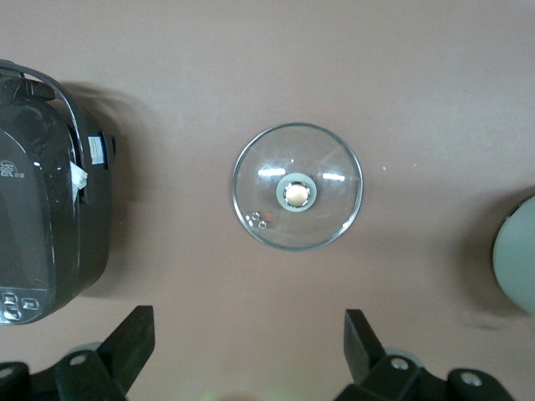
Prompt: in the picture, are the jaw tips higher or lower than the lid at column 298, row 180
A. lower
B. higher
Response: A. lower

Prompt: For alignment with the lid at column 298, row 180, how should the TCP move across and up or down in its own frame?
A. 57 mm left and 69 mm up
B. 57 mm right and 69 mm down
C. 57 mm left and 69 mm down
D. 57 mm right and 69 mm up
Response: D. 57 mm right and 69 mm up

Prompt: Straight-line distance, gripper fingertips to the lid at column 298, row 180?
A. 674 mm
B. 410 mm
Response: B. 410 mm

